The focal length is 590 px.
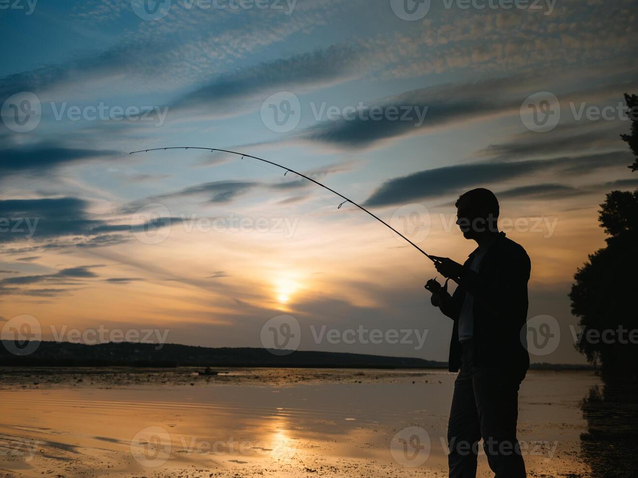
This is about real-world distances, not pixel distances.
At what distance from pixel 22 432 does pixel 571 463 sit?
375 inches

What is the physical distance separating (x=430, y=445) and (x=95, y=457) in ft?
18.2

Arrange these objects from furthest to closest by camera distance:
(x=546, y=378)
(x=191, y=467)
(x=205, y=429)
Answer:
(x=546, y=378) → (x=205, y=429) → (x=191, y=467)

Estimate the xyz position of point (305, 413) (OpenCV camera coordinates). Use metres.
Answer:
(-0.38, 4.85, 16.34)

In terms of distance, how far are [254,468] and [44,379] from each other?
3210 cm

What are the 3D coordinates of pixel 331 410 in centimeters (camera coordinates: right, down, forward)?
(37, 506, 1728)

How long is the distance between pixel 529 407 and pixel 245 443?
12.7 m

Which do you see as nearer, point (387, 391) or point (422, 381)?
point (387, 391)

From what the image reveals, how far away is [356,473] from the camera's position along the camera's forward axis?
7.59 metres

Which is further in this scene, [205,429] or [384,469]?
[205,429]

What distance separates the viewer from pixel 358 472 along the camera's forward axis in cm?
766

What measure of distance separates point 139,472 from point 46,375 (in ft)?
129

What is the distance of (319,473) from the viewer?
24.8ft

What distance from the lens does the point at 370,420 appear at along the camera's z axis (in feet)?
48.3

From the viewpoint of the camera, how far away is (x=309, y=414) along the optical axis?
1592cm

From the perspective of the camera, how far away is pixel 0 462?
7.91 m

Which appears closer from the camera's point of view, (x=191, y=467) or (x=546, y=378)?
(x=191, y=467)

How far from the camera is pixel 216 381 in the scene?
38910mm

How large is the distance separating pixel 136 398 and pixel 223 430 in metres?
9.55

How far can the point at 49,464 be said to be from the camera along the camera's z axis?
792 centimetres

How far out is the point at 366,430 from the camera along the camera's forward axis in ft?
40.8

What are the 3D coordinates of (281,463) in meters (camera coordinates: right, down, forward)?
(-0.53, 3.17, 8.27)

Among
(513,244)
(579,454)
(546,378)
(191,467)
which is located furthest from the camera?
(546,378)
